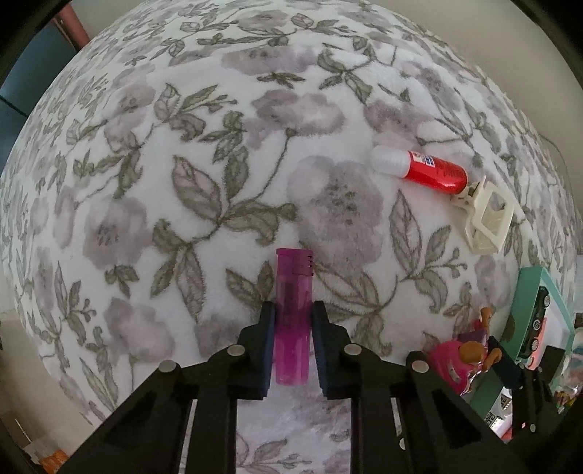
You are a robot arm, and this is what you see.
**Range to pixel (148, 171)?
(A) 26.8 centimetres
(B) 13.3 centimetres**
(B)

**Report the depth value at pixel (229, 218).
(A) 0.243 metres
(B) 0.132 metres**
(B)

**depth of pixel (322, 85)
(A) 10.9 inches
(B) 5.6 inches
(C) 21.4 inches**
(B)

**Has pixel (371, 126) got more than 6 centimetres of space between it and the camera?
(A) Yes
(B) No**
(A)

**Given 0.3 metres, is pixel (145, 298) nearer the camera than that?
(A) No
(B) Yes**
(B)

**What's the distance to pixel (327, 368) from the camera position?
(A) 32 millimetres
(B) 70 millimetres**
(B)

